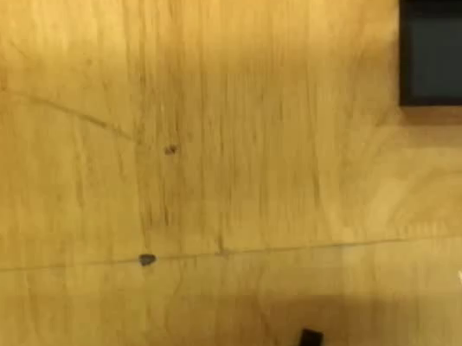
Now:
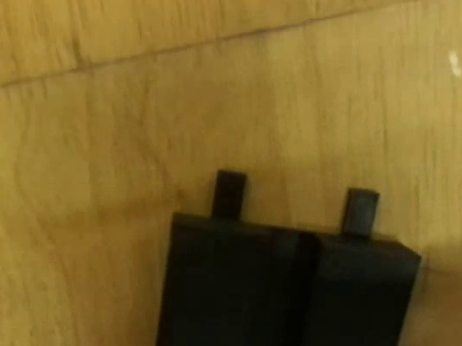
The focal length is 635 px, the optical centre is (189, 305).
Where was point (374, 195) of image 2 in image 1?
out of view
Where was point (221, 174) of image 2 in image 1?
[305, 331]
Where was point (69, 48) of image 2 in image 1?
[216, 240]
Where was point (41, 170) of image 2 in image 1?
[183, 315]
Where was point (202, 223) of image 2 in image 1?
out of view
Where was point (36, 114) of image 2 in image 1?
[187, 278]
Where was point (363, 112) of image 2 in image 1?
[402, 302]
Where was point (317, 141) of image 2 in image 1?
[371, 317]
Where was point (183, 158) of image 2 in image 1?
[280, 318]
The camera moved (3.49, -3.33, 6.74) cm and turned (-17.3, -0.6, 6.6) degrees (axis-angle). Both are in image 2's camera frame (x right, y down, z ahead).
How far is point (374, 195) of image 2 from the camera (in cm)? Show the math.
Match in image 1: out of view, so can't triangulate
Depth ≈ 16.6 cm
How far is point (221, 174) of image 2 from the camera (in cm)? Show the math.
Match in image 1: (305, 331)
Lens distortion: small
Corrected for the turn = (305, 331) rotated by (17.3, 0.6, -6.6) degrees = (307, 121)
Disparity in x = 307 − 221 = 86 px
Pixels from centre = 307 − 189 = 118 px
Depth = (focal length × move right − pixels from centre × move ahead) / disparity = (635 × 3.49 − 118 × 6.74) / 86 = (2216.15 − 795.32) / 86 = 1420.83 / 86 = 16.5 cm
